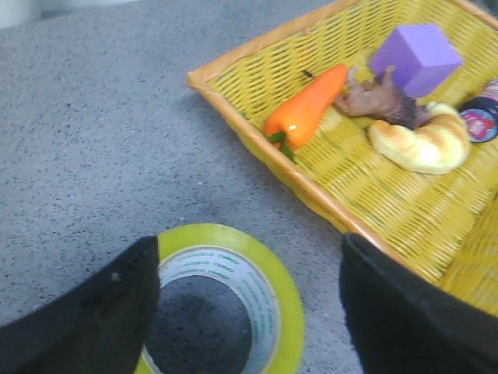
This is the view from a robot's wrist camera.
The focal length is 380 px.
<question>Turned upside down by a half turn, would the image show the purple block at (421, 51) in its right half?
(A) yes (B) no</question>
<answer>B</answer>
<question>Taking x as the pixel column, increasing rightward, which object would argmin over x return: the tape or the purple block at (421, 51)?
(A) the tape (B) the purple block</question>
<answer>A</answer>
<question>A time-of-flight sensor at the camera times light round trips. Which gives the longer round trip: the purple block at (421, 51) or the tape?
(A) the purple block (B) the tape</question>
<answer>A</answer>
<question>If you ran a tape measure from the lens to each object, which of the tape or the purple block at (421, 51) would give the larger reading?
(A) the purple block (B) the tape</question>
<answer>A</answer>
